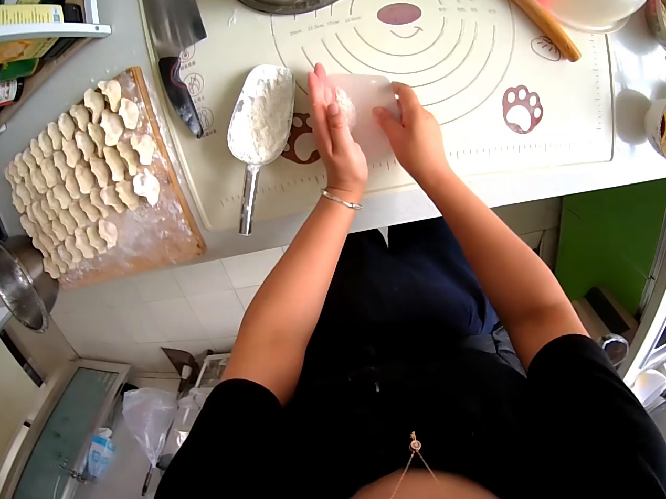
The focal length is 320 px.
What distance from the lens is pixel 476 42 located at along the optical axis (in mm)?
332

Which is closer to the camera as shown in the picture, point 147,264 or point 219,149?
point 219,149

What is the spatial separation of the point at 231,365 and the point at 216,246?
24.8 cm

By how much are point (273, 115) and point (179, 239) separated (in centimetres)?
24.5

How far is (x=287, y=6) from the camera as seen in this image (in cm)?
31.8

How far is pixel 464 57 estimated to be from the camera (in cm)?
34.5

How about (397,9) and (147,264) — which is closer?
(397,9)

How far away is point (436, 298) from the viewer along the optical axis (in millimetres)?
391

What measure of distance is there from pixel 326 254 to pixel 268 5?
329 mm

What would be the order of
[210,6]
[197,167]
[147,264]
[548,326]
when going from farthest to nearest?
[147,264] > [197,167] > [210,6] > [548,326]

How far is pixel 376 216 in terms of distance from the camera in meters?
0.469

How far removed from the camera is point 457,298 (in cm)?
39.6

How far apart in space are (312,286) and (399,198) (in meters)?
0.191

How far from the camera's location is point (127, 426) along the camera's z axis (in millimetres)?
1178

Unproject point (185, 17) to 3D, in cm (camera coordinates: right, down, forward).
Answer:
(-28.0, -43.2, 43.9)

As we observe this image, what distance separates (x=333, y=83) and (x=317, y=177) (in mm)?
134

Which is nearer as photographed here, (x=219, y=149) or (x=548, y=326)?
(x=548, y=326)

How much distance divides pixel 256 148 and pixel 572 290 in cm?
126.9

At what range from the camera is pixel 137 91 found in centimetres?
35.7

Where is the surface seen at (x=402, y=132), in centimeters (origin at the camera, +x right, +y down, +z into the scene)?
(7.8, -13.3, 34.2)

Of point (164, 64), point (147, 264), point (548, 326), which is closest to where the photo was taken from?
point (548, 326)

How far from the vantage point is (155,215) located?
45.0 cm

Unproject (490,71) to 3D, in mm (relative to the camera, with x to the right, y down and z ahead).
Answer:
(211, -242, 351)
